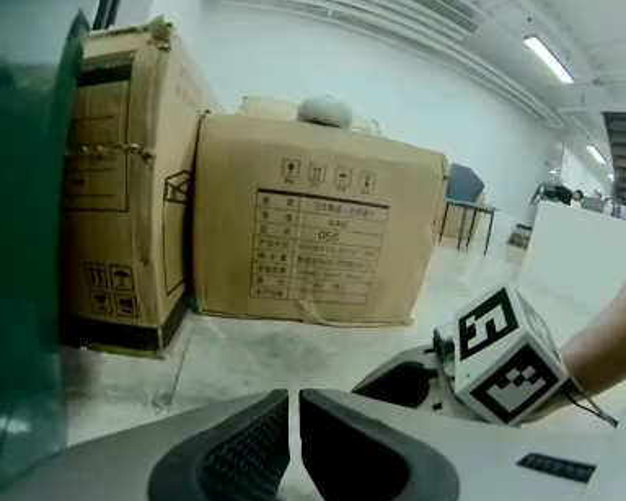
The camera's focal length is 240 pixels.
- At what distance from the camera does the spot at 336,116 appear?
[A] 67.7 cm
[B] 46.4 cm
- B
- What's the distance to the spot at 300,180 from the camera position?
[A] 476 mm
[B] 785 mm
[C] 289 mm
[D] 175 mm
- A
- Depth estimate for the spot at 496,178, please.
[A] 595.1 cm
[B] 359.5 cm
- B
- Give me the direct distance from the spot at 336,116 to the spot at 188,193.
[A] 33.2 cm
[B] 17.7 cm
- A
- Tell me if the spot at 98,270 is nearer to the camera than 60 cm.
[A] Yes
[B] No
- A
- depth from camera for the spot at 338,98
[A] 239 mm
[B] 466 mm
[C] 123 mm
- B
